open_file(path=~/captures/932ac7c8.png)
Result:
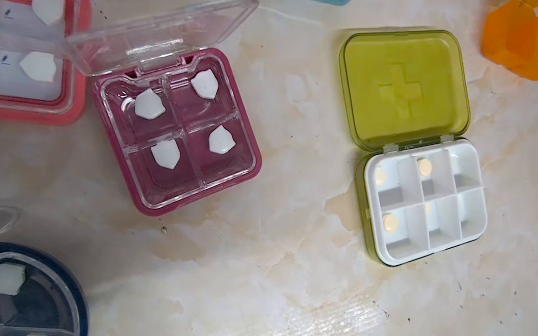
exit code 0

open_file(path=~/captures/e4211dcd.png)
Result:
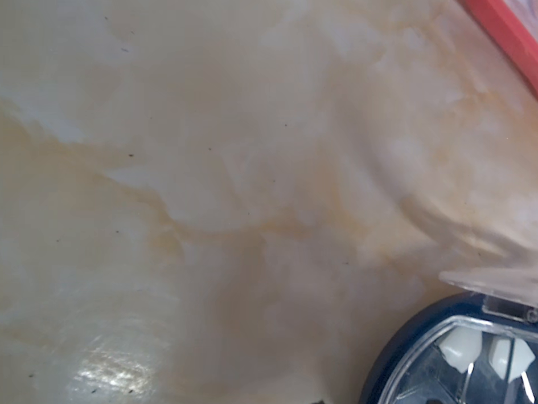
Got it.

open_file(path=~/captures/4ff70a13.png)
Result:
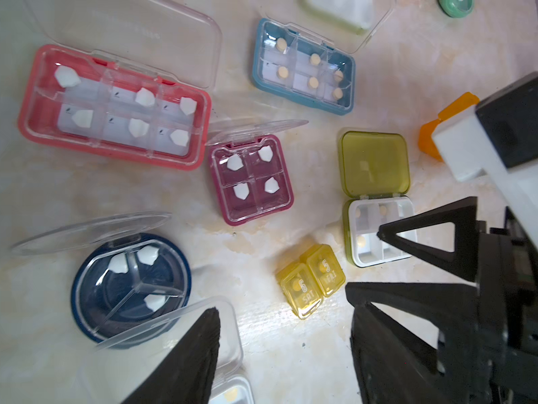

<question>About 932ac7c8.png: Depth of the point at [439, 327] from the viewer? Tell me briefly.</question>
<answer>Close to 22.2 centimetres.</answer>
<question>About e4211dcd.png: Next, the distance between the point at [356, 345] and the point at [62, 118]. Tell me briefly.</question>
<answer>Roughly 9.1 centimetres in a straight line.</answer>
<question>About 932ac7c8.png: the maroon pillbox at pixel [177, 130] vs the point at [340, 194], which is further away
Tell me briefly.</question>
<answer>the point at [340, 194]</answer>
